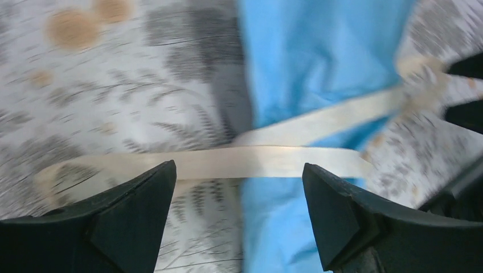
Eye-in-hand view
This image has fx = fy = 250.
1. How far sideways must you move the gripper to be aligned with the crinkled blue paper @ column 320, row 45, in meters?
0.067 m right
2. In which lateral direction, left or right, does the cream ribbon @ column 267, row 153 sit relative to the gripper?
Right
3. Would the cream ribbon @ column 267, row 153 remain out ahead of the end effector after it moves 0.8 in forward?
Yes
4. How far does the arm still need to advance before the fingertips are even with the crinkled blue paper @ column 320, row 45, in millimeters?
107 mm
